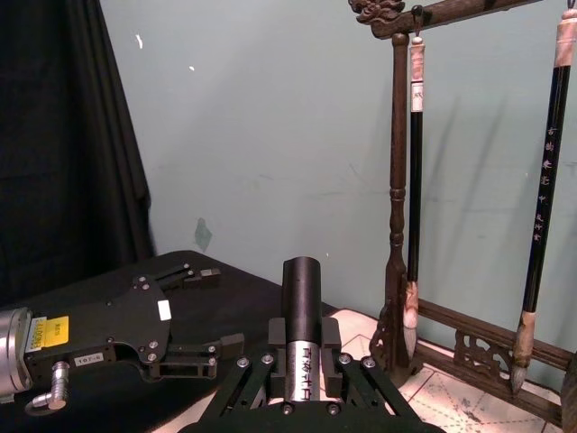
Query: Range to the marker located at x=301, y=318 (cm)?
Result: 16.0 cm
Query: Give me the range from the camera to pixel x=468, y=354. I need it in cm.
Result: 28.8 cm
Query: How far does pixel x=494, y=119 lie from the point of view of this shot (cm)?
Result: 32.5 cm
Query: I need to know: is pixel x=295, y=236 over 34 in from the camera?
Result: no
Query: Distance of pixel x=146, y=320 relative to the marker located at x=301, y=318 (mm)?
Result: 158 mm
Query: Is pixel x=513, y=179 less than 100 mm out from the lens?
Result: no
